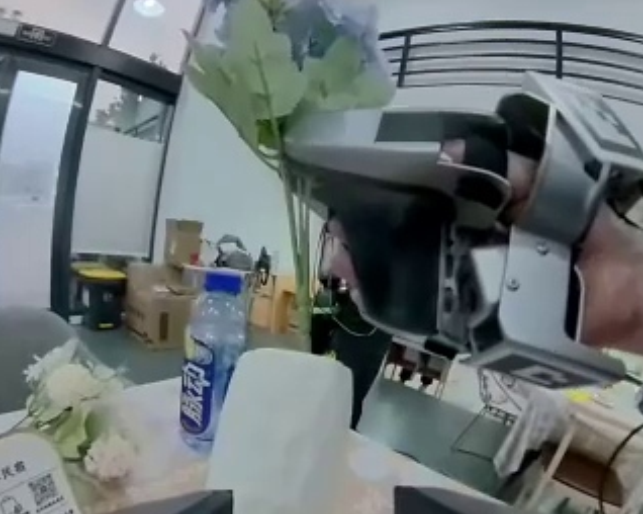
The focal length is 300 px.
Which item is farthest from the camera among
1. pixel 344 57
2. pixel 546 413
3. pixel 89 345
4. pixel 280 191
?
pixel 280 191

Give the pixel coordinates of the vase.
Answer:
[282,476]

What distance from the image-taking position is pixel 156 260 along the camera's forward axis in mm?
3281

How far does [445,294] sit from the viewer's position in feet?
0.500

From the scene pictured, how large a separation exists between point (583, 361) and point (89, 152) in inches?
145.77

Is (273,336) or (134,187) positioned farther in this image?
(273,336)

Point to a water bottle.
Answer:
(207, 355)

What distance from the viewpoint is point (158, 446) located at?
28.3 cm

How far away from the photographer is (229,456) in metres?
0.111

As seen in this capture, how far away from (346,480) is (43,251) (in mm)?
3390

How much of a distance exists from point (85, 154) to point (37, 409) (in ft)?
11.174

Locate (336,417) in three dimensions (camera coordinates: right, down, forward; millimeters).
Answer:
(7, 65, 112)

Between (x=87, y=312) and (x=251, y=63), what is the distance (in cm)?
331.1

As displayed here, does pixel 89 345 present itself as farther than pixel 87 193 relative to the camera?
No

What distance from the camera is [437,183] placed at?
137 millimetres

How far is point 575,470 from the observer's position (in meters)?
0.797

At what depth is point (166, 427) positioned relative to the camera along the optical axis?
12.71 inches

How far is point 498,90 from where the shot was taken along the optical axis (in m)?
2.490

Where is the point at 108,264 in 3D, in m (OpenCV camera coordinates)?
(-2.287, -0.028, 2.934)
